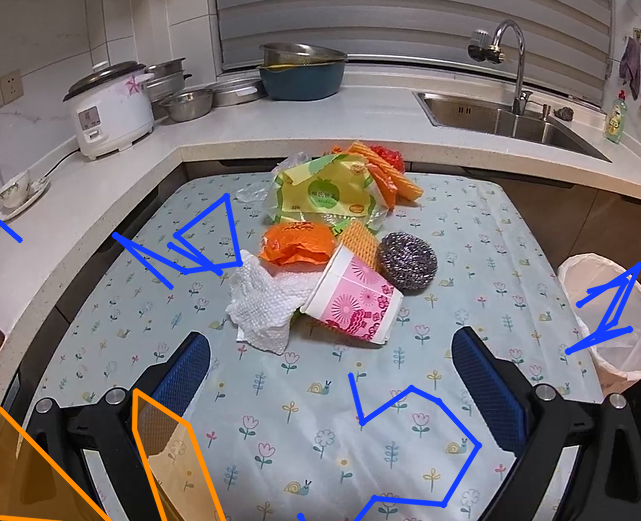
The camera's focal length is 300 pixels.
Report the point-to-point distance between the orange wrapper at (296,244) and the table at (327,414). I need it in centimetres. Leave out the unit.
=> 15.8
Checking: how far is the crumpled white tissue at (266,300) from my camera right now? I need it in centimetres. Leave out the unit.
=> 27.3
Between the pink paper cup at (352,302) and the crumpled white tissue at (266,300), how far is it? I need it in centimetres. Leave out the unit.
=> 7.9
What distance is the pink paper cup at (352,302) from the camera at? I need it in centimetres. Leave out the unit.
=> 27.1
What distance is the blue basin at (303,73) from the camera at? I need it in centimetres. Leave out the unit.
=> 70.4
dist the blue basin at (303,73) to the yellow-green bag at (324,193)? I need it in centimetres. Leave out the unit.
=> 50.9
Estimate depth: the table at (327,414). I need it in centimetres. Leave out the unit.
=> 23.8
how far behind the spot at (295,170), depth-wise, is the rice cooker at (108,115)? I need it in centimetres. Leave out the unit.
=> 14.7
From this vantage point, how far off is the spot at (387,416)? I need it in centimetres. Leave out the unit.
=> 23.1
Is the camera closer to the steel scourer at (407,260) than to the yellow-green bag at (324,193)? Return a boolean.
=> True
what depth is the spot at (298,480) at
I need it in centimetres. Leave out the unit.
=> 19.4
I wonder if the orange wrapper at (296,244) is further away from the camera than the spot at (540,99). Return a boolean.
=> False
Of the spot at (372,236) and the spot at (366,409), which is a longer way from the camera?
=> spot at (372,236)
